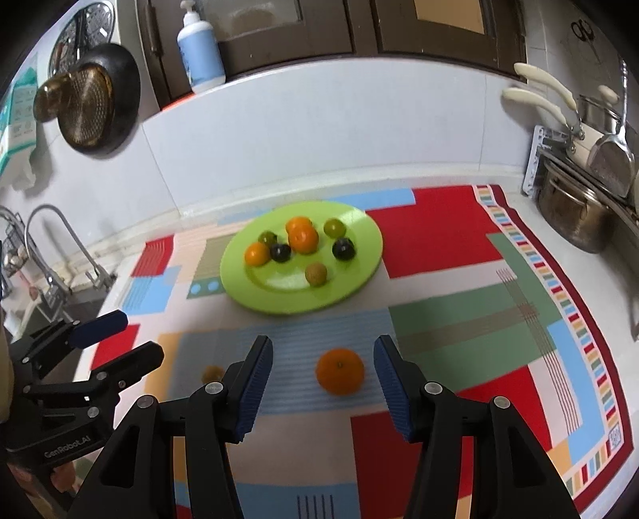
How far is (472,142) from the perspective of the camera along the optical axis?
33.6cm

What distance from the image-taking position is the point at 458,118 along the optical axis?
30.7cm

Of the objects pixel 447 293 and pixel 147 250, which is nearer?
pixel 447 293

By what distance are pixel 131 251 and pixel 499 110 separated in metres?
0.801

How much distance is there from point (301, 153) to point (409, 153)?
181 mm

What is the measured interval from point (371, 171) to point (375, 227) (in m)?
0.125

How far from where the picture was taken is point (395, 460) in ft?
0.488

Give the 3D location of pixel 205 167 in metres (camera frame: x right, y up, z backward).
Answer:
(-0.197, 0.180, -0.350)

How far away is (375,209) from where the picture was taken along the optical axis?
14.94 inches

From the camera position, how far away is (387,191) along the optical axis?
0.390m

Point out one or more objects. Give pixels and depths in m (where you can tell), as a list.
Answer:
- faucet [100, 275]
- patterned mat [459, 248]: 0.300 m
- green plate [360, 243]: 0.314 m

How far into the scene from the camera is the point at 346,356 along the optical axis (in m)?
0.191

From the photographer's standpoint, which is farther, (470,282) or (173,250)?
(173,250)

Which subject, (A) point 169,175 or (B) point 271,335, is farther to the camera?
(A) point 169,175

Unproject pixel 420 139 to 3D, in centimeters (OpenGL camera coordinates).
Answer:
(16.1, 22.5, -34.0)

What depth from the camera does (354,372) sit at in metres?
0.183

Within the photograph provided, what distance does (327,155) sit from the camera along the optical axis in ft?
1.185

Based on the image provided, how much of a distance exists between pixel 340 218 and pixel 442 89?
0.919 ft
